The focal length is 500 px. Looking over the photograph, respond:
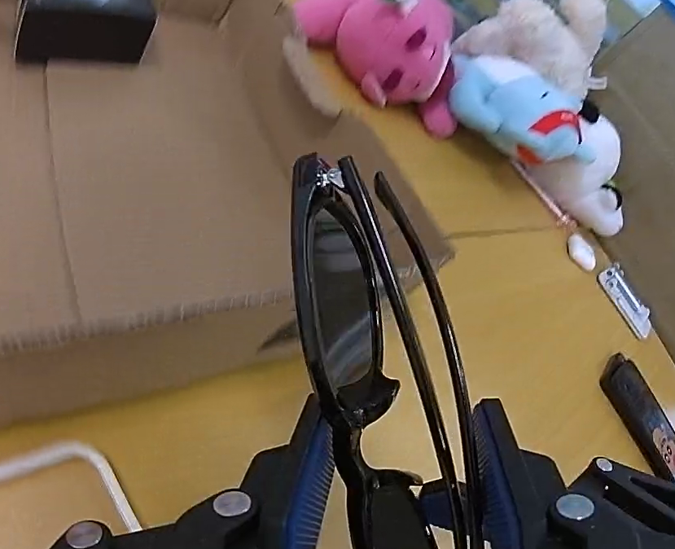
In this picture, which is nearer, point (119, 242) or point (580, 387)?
point (119, 242)

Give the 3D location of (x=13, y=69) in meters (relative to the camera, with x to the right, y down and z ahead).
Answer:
(-0.223, -0.135, 0.265)

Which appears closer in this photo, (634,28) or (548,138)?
(548,138)

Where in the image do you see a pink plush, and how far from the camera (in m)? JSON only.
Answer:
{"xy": [392, 38], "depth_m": 0.463}

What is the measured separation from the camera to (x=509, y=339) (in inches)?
15.91

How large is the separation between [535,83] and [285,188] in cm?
35.4

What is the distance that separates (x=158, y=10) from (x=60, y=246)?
0.27 m

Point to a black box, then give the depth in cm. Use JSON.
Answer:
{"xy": [83, 6], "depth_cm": 26.5}

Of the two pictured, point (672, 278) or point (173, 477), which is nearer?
point (173, 477)

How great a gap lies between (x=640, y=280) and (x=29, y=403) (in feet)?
2.47

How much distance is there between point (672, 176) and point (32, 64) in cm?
76.4

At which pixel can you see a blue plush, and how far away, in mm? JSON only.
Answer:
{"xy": [515, 111], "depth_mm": 510}

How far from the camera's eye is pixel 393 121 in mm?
522

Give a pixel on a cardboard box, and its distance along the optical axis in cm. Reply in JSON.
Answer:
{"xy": [59, 217], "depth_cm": 23.6}

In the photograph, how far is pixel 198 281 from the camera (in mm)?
264

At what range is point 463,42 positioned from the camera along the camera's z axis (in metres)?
0.68

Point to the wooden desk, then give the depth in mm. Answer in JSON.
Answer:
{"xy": [205, 445], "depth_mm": 219}

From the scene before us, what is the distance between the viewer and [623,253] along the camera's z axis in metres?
0.67

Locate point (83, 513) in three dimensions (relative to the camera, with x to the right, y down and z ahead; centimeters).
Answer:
(-10.7, 9.6, 17.0)

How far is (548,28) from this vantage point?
0.54 meters

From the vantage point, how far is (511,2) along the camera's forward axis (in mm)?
538

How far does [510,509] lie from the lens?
2.98 inches
